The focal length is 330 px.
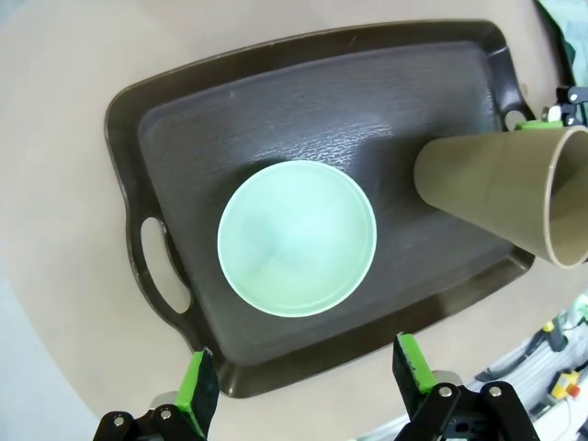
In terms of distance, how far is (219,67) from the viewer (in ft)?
0.76

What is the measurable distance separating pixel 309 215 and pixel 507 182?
0.497 ft

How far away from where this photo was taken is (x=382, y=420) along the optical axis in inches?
14.99

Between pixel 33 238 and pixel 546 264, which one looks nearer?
pixel 33 238

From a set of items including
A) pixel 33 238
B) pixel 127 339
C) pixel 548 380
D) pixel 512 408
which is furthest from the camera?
pixel 548 380

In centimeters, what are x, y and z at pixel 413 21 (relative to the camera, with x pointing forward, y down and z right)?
(24.1, -18.2, 11.1)

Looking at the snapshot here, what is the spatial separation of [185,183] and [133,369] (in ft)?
0.61

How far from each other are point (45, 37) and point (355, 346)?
403mm

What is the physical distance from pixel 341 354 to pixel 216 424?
0.16m

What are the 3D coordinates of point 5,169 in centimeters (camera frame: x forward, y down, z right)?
(20.7, -4.9, -24.1)

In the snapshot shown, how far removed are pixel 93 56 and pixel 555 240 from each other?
373 mm

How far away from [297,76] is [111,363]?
1.012ft

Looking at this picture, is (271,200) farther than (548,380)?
No

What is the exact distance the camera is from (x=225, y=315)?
0.941 ft

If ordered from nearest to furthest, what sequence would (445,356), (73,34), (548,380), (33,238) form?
(73,34) < (33,238) < (445,356) < (548,380)

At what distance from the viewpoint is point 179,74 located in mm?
224

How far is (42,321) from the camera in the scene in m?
0.24

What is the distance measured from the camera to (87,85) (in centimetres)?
21.3

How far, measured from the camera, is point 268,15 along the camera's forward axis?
9.26 inches

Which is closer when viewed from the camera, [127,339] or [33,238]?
[33,238]

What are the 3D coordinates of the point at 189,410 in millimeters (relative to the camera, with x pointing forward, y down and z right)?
(98, 62, -33)

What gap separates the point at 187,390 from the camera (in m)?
0.11

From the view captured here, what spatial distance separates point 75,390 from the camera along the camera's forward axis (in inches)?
10.46
